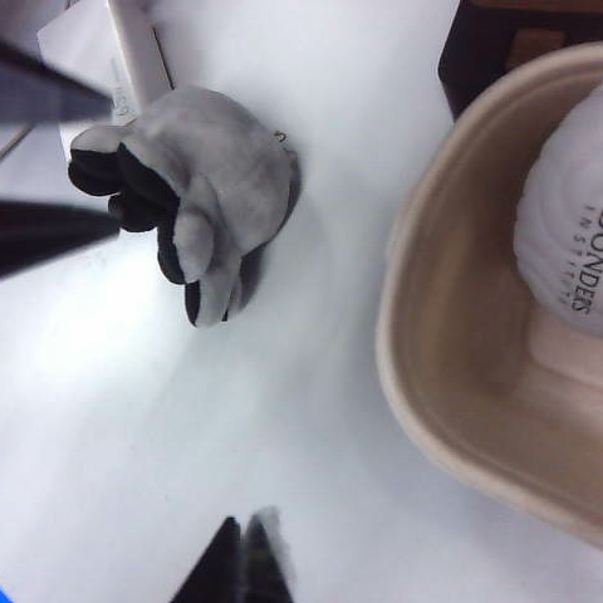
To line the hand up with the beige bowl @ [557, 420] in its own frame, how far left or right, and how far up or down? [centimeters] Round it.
Move 9 centimeters right and 4 centimeters down.
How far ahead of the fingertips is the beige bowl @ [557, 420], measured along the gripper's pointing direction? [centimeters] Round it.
Still 7 centimeters.
